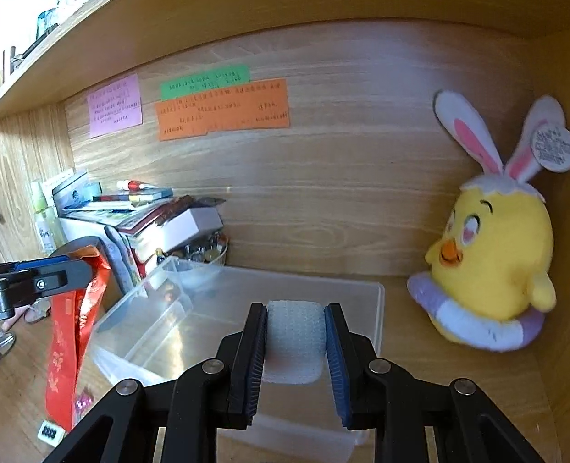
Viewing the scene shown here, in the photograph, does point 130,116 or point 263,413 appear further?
point 130,116

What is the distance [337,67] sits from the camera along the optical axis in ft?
0.960

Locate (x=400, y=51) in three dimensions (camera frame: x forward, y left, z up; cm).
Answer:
(26.1, -13.1, 21.0)

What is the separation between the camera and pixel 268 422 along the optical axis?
147 mm

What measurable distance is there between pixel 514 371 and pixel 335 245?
0.951 feet

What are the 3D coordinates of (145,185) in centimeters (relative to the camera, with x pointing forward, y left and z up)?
(42.3, 22.9, 7.6)

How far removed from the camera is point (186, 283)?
351 mm

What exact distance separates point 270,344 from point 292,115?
0.976 ft

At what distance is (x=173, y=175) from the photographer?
0.419 metres

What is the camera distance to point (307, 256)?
1.357 feet

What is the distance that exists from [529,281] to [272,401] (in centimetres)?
25.2

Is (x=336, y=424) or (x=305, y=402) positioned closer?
(x=336, y=424)

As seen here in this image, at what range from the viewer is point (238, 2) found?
7.90 inches

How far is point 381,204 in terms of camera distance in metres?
0.353

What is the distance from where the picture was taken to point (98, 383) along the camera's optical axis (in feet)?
0.790

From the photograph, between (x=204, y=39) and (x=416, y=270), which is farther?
(x=416, y=270)

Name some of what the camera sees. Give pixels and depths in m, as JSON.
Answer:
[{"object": "bin", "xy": [362, 297], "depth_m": 0.270}, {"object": "pouch", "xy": [75, 319], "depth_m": 0.144}, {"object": "yellow bunny-eared chick plush", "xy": [495, 251], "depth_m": 0.194}]

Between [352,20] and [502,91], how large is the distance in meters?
0.198
